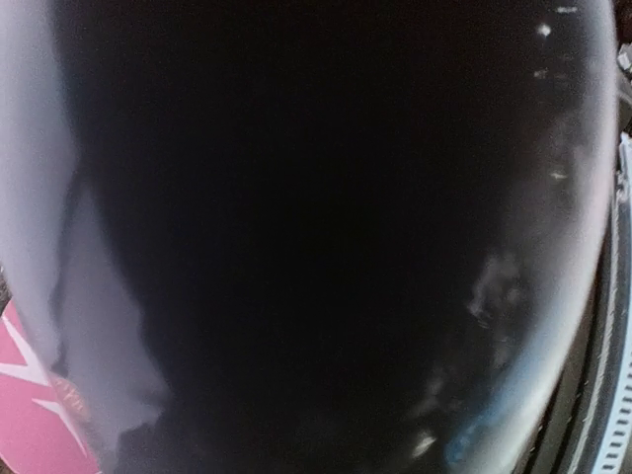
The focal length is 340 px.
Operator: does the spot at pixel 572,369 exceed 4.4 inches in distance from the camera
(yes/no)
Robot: yes
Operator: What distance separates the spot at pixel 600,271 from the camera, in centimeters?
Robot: 23.6 centimeters
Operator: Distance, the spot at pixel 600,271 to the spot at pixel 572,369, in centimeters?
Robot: 10.0 centimeters
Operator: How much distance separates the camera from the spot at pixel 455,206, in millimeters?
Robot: 295 millimeters
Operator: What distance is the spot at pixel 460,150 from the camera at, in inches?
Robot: 11.5 inches
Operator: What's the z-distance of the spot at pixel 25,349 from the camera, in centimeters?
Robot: 26.7 centimeters
